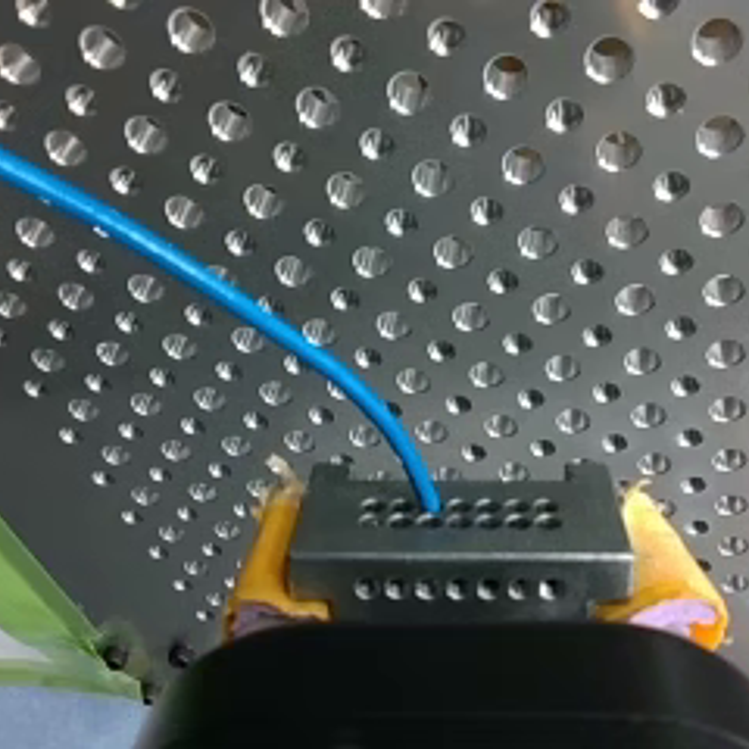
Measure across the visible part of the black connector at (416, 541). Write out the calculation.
Actual size ≈ 4.1 cm
Edges: (291, 541), (625, 541)
Size in the image = 625 - 291 = 334 px
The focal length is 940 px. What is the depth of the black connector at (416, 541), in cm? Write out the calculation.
Distance = focal length · actual size / size in the image = 940 · 4.1 / 334 = 11.5 cm
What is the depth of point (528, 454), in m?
0.27
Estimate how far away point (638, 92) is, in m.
0.19
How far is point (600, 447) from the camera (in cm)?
26.3
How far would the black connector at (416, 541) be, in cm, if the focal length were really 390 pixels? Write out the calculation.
Distance = focal length · actual size / size in the image = 390 · 4.1 / 334 = 4.8 cm
